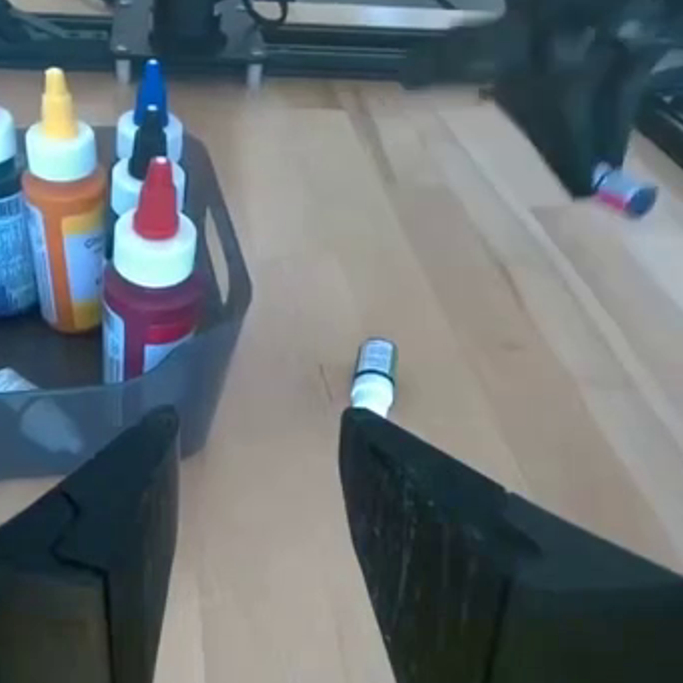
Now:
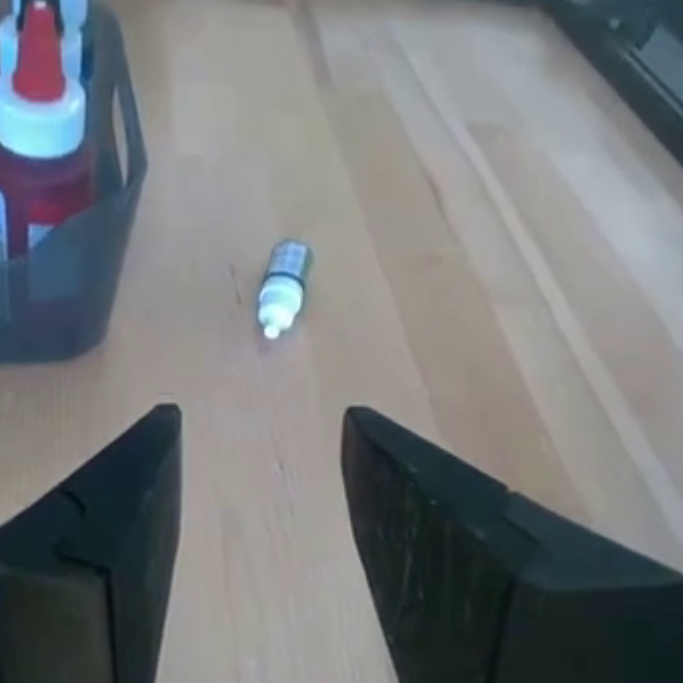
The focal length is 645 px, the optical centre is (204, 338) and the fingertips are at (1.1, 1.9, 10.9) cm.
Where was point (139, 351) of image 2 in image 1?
[239, 453]
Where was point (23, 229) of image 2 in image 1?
[139, 350]
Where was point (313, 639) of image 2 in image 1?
out of view
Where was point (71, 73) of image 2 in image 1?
[179, 208]
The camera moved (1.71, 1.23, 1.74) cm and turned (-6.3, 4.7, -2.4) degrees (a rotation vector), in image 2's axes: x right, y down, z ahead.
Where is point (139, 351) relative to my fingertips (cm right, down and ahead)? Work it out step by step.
In image 1: (239, 453)
Lens distortion: small
Without the rotation = (239, 453) rotated by (6.3, -4.7, 2.4) degrees = (183, 381)
Shift in x = 183 - 139 = 44 px
Pixels from centre = 183 - 204 = -21 px
Depth = (focal length * move right - pixels from centre * move ahead) / shift = (645 * 1.71 - (-21) * 1.74) / 44 = (1102.95 - (-36.54)) / 44 = 1139.49 / 44 = 25.9 cm
Right of the camera = (x - centre x) * depth / focal length = (139 - 204) * 25.9 / 645 = -2.6 cm
Down from the camera = (y - centre y) * depth / focal length = (351 - 338) * 25.9 / 645 = 0.5 cm
Offset = (right, down, depth) - fingertips = (-2.6, 0.5, 25.9) - (1.1, 1.9, 10.9) = (-3.7, -1.4, 15.0) cm
Would closing now pinch that exact spot? no
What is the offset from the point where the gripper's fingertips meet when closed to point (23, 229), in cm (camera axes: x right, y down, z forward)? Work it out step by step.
In image 1: (139, 350)
Lens distortion: small
Without the rotation = (139, 350) rotated by (6.3, -4.7, 2.4) degrees = (86, 275)
Shift in x = 86 - 23 = 63 px
Pixels from centre = 86 - 204 = -118 px
Depth = (focal length * move right - pixels from centre * move ahead) / shift = (645 * 1.71 - (-118) * 1.74) / 63 = (1102.95 - (-205.32)) / 63 = 1308.27 / 63 = 20.8 cm
Right of the camera = (x - centre x) * depth / focal length = (23 - 204) * 20.8 / 645 = -5.8 cm
Down from the camera = (y - centre y) * depth / focal length = (229 - 338) * 20.8 / 645 = -3.5 cm
Offset = (right, down, depth) - fingertips = (-5.8, -3.5, 20.8) - (1.1, 1.9, 10.9) = (-6.9, -5.4, 9.9) cm
Would closing now pinch that exact spot? no
